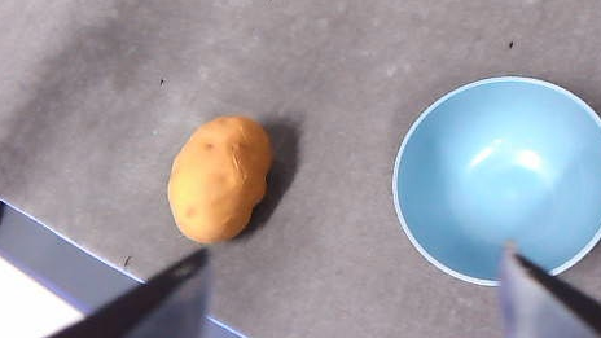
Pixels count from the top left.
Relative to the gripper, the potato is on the left.
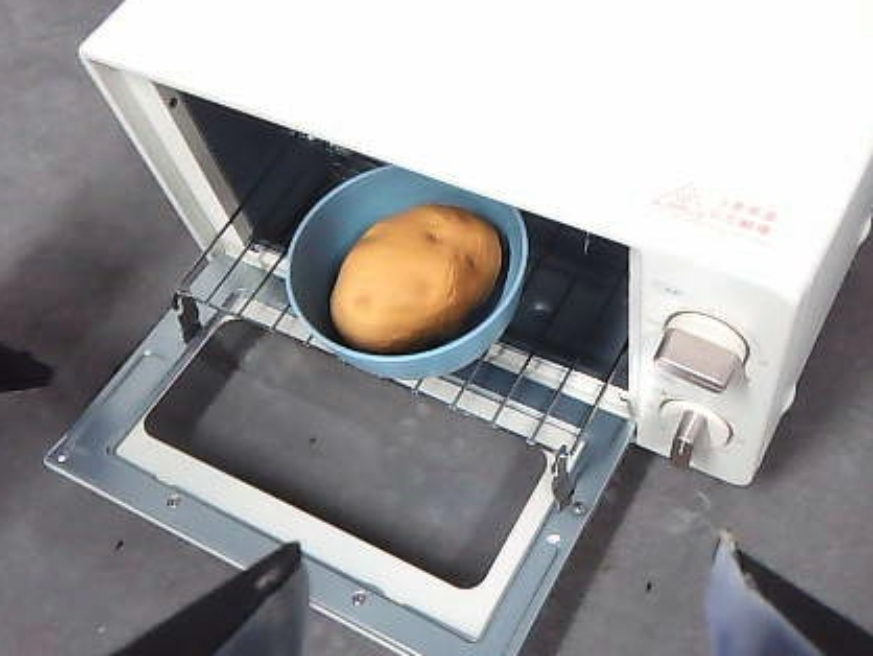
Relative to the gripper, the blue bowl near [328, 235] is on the left.
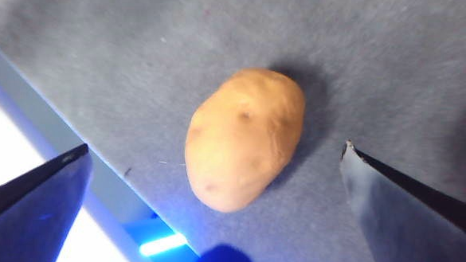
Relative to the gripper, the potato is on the right.
